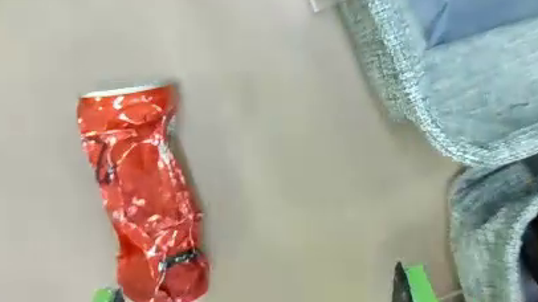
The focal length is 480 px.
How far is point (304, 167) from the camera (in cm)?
27.0
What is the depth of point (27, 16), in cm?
26.9
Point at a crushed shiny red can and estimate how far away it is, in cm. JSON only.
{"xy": [143, 194], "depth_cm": 23.9}
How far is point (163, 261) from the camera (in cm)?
24.5
